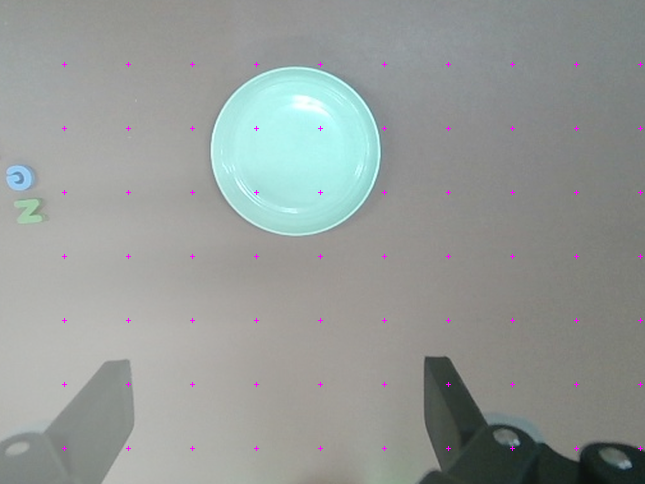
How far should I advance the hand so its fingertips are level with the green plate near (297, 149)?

roughly 0.444 m

